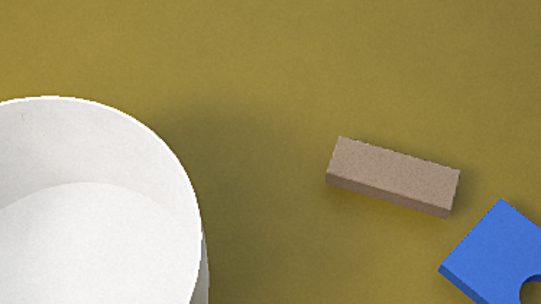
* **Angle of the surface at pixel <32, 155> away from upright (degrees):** 5°
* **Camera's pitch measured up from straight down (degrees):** 29°
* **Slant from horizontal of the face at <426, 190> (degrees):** 0°
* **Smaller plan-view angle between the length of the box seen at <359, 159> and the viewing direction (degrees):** 68°
